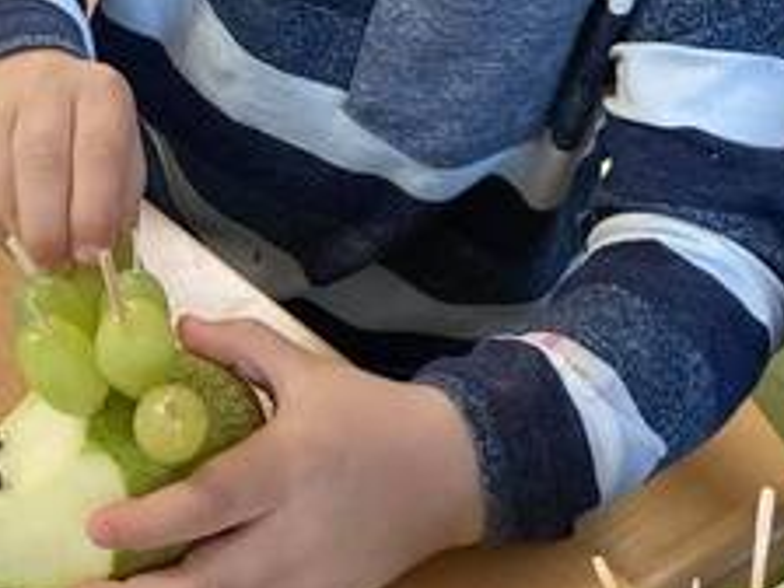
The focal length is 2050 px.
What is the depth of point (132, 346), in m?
0.63
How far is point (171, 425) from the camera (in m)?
0.63
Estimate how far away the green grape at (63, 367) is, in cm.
63.3
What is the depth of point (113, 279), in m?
0.63
